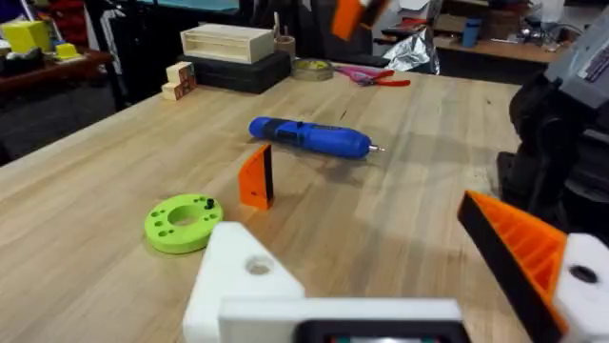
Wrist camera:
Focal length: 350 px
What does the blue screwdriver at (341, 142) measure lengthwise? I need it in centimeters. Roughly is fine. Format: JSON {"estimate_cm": 22}
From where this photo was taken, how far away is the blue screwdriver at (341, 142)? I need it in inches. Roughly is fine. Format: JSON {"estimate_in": 21}
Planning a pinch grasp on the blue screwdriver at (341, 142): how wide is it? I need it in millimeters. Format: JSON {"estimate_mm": 40}
